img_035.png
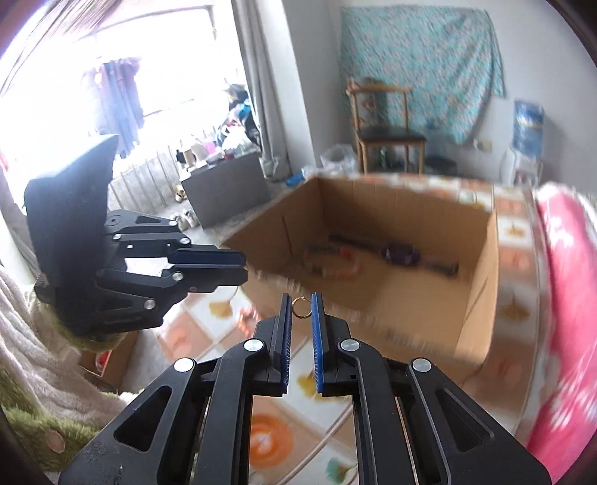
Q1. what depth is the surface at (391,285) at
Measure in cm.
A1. 29.1

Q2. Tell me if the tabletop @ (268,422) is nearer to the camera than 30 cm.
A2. yes

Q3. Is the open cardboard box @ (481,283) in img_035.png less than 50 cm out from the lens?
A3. yes

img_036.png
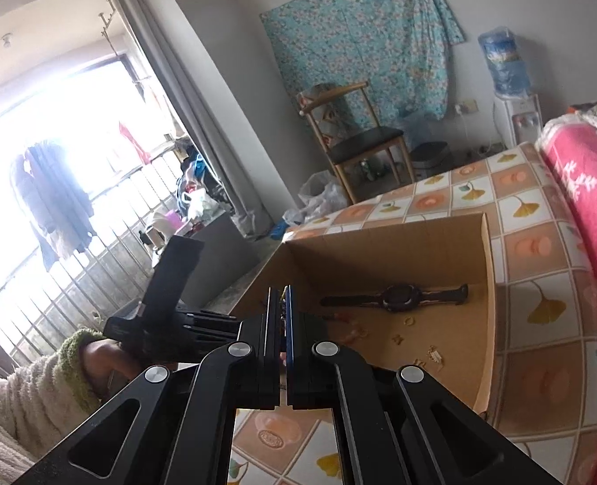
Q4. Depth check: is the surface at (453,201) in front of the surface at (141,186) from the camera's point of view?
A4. yes

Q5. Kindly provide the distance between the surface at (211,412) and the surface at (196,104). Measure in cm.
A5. 189.3

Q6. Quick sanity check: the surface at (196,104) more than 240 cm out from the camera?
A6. no

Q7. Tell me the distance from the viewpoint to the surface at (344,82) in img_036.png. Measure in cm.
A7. 166.4

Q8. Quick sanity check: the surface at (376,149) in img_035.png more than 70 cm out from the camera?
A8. yes

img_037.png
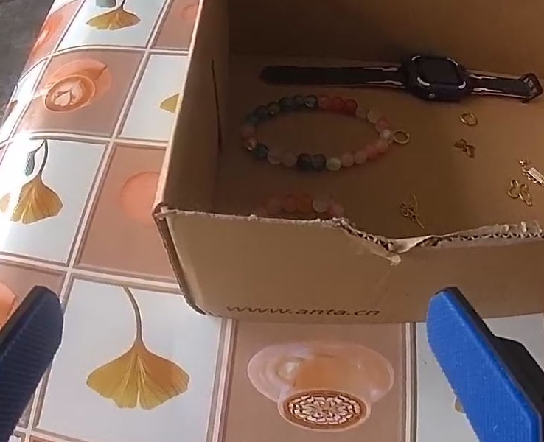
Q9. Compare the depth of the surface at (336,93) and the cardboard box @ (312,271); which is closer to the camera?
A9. cardboard box @ (312,271)

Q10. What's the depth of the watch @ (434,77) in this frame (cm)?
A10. 30.0

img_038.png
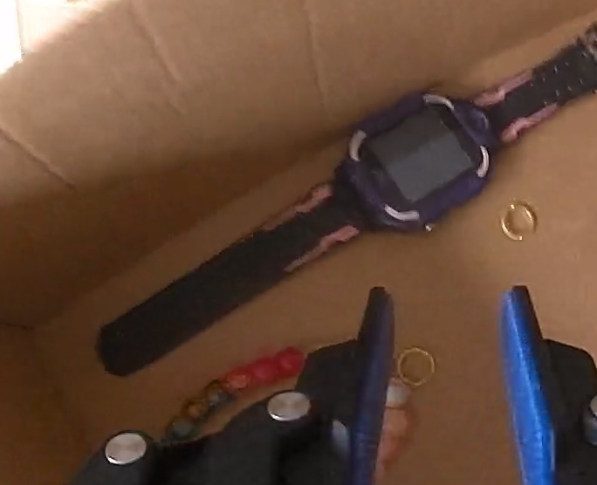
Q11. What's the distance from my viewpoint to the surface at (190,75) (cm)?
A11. 11.7

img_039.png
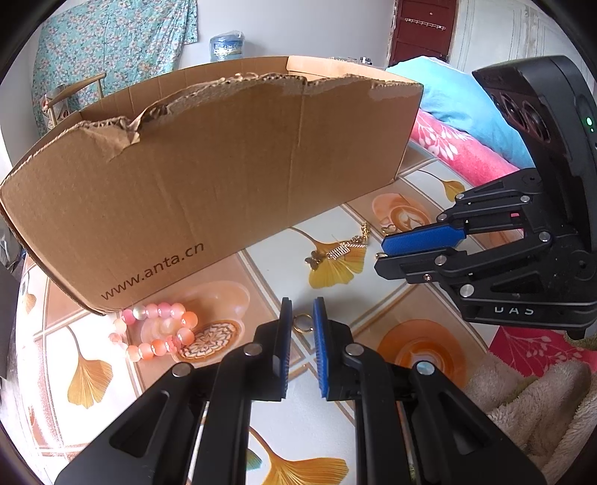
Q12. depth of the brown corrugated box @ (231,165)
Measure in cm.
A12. 10.5

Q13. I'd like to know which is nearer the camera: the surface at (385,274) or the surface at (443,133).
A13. surface at (385,274)

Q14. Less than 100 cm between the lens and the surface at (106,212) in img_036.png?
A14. no

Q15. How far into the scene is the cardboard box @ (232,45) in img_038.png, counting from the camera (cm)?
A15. 11.5

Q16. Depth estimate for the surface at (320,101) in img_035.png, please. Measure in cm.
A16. 154.6

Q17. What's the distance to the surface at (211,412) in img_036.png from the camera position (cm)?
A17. 5.3

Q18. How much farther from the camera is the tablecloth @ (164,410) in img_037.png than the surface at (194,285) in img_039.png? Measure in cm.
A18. 7.7

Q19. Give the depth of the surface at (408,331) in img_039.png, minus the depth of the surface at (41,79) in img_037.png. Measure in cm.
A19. -20.9

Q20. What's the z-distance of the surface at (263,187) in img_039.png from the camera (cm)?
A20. 12.9

